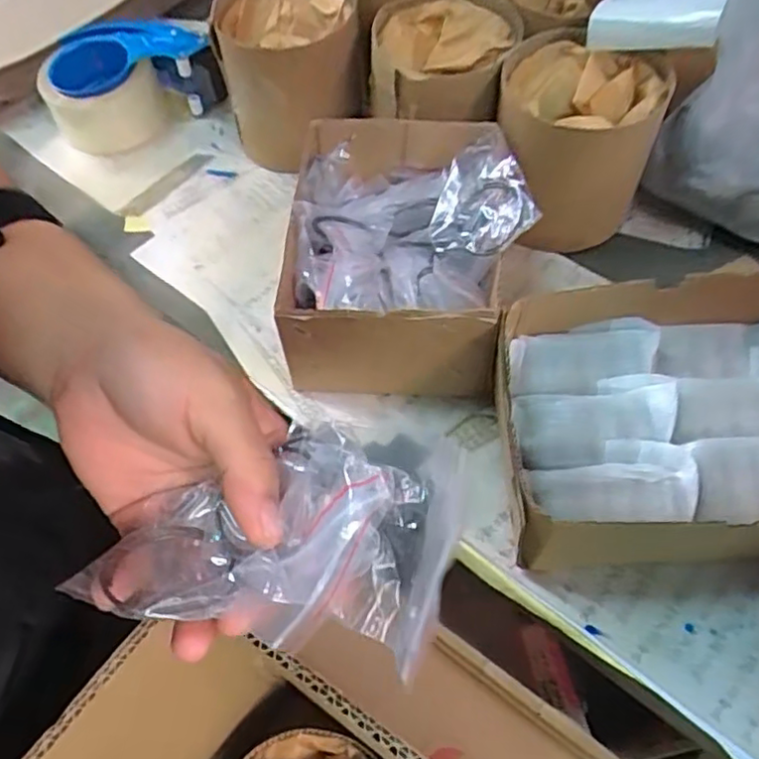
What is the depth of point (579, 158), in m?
0.468
